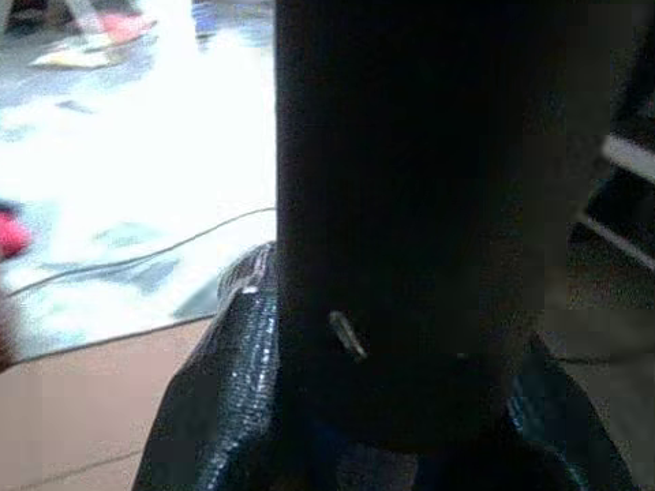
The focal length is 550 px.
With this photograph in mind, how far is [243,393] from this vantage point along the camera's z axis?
0.193ft

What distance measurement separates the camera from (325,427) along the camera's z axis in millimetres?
62

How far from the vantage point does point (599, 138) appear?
0.059 m

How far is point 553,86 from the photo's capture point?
0.052 meters

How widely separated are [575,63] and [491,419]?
3.7cm

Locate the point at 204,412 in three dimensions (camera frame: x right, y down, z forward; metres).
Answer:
(-0.013, 0.017, 0.058)

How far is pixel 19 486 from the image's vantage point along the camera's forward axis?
899 millimetres

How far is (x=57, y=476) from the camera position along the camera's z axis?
915mm

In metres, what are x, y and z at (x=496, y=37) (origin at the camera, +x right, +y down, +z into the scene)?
(0.015, -0.019, 0.050)

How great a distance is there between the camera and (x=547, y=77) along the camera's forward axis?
0.170 ft

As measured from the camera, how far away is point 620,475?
60 millimetres

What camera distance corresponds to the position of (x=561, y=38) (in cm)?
5.0

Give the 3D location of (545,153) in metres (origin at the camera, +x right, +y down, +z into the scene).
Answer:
(0.022, -0.009, 0.056)
